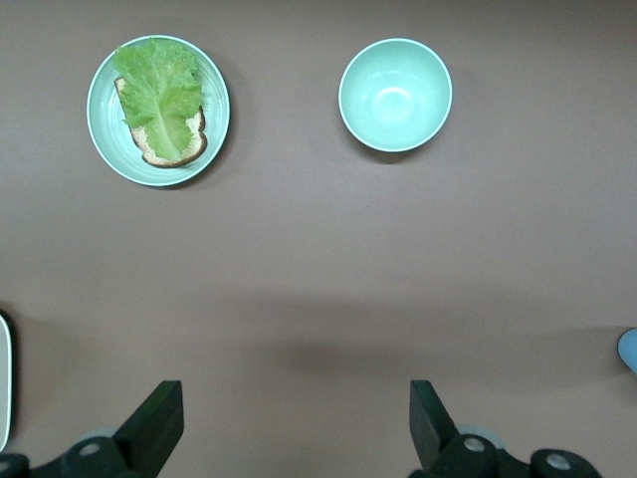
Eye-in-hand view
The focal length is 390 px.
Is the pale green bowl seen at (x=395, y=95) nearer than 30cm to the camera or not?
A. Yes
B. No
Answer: B
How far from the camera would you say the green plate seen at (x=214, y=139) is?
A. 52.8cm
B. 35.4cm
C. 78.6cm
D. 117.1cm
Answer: A
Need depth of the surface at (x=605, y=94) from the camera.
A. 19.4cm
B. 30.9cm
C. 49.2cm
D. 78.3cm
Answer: C
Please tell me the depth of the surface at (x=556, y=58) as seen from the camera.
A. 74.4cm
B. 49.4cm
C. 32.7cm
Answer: B
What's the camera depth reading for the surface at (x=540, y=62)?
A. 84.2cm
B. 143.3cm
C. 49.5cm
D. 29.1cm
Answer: C
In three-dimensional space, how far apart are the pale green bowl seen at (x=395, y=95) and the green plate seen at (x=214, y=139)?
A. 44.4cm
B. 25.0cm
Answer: B
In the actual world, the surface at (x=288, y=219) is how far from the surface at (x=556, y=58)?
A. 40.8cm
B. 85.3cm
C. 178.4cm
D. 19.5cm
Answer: A
